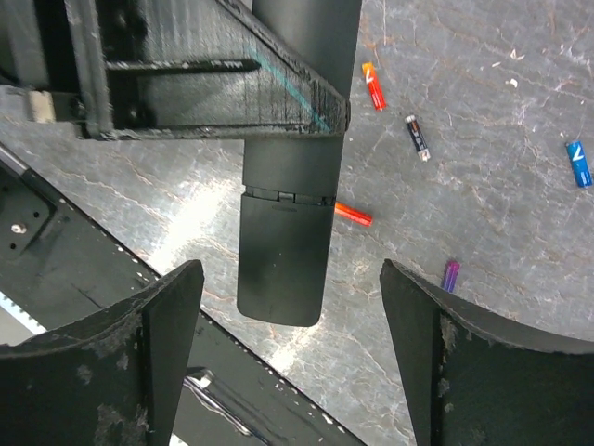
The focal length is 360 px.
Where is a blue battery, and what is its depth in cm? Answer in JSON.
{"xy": [576, 152], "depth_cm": 31.8}
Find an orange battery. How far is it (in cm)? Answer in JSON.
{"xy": [369, 74], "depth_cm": 32.5}
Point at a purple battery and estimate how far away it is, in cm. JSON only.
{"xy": [452, 267], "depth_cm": 33.2}
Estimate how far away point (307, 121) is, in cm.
12.6
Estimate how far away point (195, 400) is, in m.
0.357
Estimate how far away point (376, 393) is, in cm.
35.0
